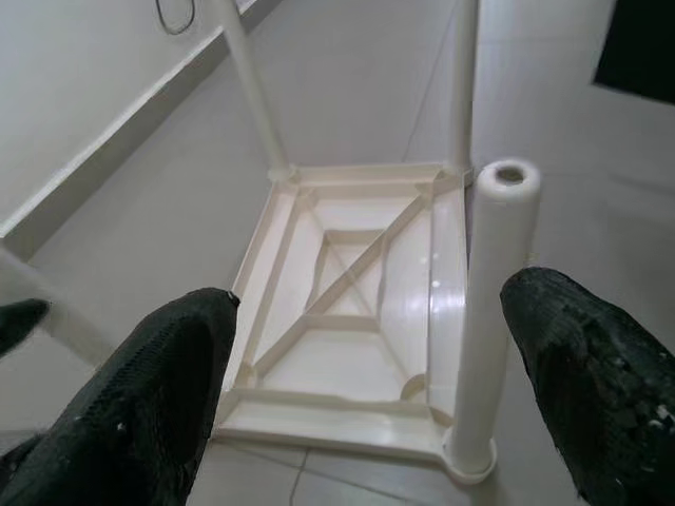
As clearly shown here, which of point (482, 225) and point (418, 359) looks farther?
point (418, 359)

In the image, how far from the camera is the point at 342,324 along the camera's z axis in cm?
60.8

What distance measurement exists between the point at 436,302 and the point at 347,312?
0.416ft

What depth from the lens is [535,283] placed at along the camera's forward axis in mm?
91

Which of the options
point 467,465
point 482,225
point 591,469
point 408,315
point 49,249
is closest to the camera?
point 591,469

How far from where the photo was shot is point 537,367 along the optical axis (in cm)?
8.3

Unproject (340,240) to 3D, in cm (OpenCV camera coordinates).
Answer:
(0.4, -1.2, 72.1)

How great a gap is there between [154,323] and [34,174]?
1.02 meters

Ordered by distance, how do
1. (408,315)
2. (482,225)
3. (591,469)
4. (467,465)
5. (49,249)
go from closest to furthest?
(591,469)
(482,225)
(467,465)
(408,315)
(49,249)

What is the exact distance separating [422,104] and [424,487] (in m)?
0.78

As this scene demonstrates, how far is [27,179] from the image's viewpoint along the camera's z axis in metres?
0.88

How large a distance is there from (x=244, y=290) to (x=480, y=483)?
1.393 ft

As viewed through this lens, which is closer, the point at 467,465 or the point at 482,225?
the point at 482,225

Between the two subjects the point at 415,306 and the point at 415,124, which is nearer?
the point at 415,306

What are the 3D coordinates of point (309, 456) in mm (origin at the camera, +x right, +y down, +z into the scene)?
(-33, 249, 509)

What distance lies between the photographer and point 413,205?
745mm

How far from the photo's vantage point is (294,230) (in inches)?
30.23

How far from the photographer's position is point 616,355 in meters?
0.06

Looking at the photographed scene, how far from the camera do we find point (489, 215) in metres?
0.25

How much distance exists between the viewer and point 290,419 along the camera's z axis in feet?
1.75

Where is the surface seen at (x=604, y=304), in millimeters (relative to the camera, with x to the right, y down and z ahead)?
(46, 10, 74)

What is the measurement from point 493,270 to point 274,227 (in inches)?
21.92

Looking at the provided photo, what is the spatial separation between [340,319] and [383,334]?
6.4 centimetres
